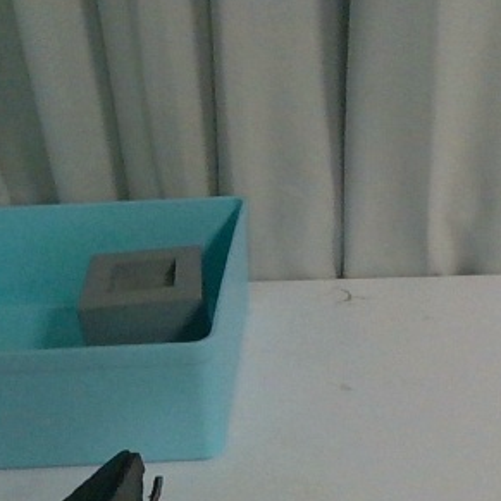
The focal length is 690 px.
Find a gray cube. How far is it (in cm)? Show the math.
Position in the image: (140, 295)
Opposite edges: (80, 303), (201, 291)
Size in the image = √((201 - 80)² + (303 - 291)²) = 122 px
Physical size ≈ 8.7 cm
Distance = focal length × physical size / size in the image = 690 × 8.7 / 122 = 49.2 cm
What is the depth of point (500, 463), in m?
0.47
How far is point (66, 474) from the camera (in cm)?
46.7
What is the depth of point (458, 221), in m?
0.67
